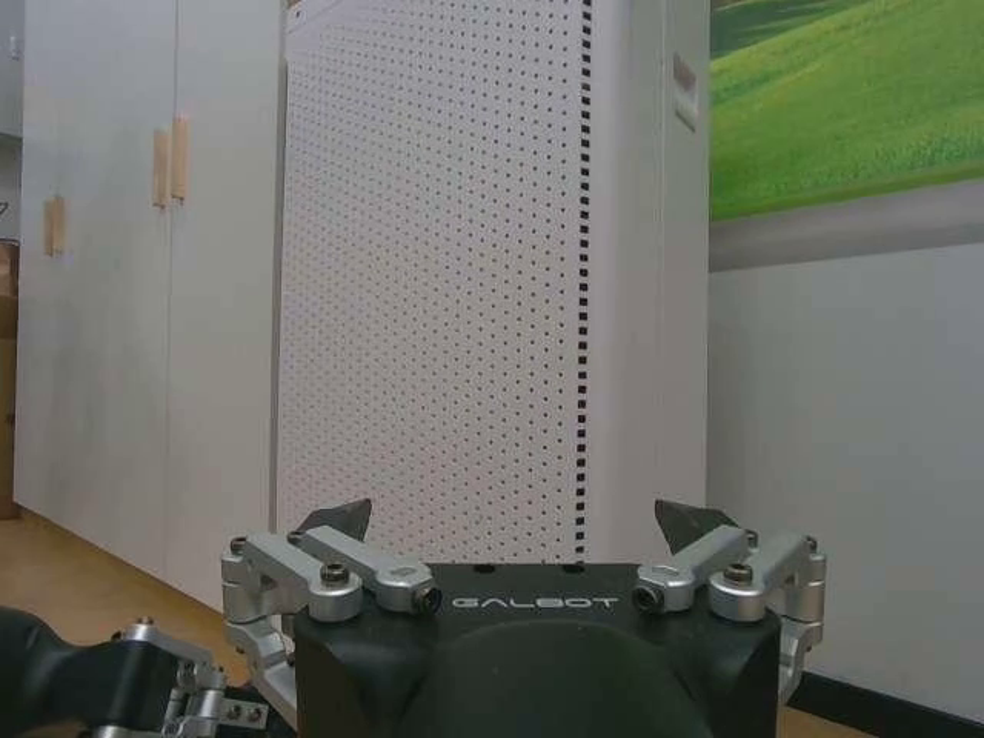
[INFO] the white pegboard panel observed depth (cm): 69.8
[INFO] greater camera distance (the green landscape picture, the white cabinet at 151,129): white cabinet
